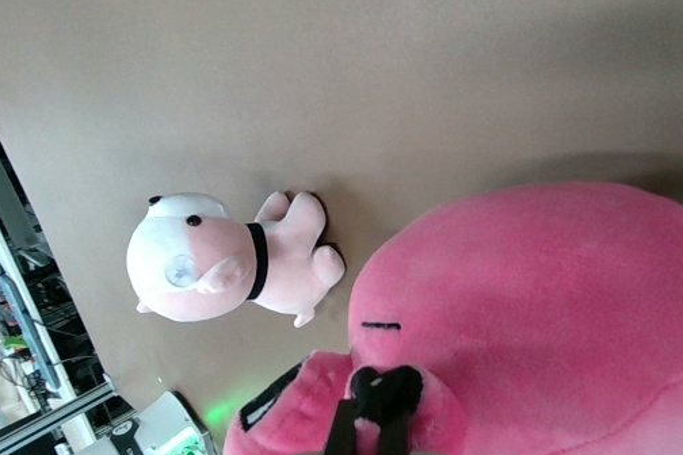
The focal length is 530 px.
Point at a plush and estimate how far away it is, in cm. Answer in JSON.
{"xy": [197, 262], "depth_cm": 41.9}
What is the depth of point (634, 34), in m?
0.271
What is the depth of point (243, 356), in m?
0.803
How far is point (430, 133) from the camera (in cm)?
38.8
